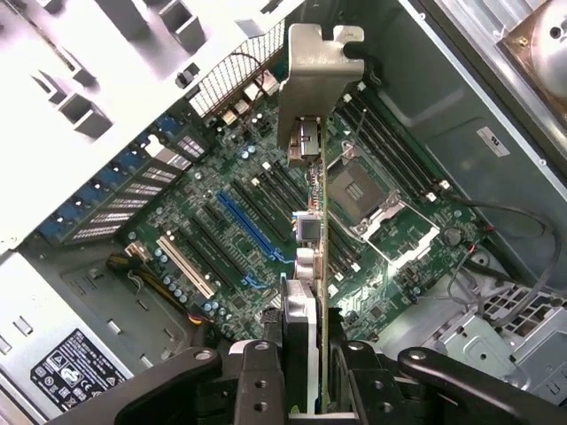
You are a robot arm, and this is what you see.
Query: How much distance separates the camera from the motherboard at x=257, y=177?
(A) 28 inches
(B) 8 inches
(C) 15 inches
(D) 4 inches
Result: (C)
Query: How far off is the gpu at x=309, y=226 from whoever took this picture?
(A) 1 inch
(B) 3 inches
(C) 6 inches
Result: (C)
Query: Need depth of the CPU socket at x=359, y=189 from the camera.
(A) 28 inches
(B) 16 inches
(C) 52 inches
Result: (B)
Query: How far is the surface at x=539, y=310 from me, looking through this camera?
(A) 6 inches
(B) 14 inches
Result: (B)
